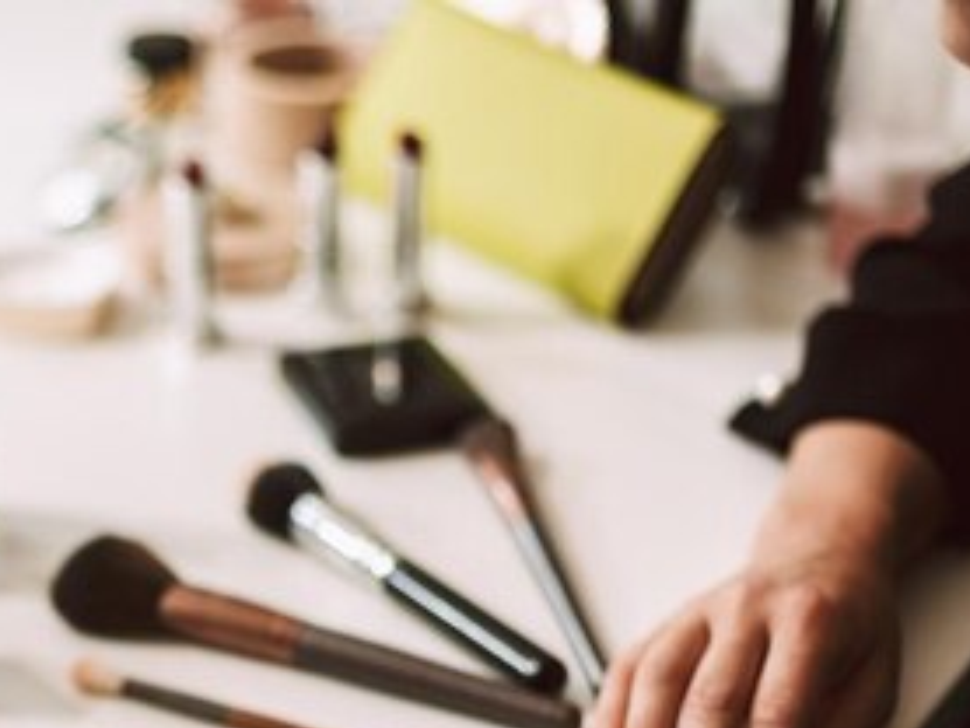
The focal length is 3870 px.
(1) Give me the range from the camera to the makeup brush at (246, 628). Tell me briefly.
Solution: Depth: 1.129 meters.
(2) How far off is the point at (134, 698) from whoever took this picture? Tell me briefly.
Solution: 1.112 meters.
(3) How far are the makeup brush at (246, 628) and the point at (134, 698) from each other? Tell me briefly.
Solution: Estimated: 0.043 meters.
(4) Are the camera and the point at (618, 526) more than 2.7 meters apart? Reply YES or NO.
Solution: NO
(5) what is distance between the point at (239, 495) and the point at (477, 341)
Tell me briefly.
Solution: ~0.137 meters
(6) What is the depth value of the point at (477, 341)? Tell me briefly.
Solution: 1.307 meters, roughly.
